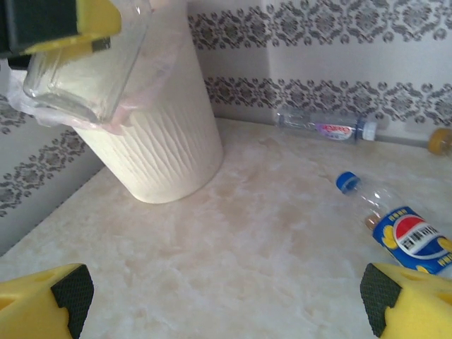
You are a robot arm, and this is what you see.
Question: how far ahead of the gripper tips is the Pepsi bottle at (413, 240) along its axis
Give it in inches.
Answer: ~6.5 in

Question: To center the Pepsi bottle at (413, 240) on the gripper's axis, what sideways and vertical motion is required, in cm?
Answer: right by 20.2 cm, down by 12.3 cm

